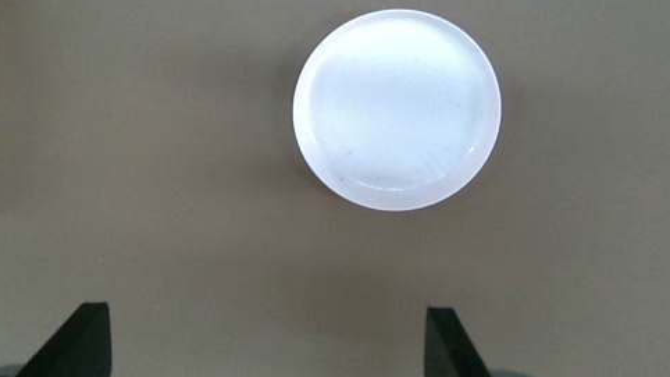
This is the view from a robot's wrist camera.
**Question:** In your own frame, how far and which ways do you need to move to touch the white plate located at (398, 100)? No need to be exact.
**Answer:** 10 centimetres right, 4 centimetres up and 33 centimetres forward to reach the white plate located at (398, 100).

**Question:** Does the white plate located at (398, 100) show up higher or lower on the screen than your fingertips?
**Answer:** The white plate located at (398, 100) is higher in the photo.

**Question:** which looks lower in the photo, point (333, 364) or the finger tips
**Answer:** Point (333, 364) is lower in the photo.

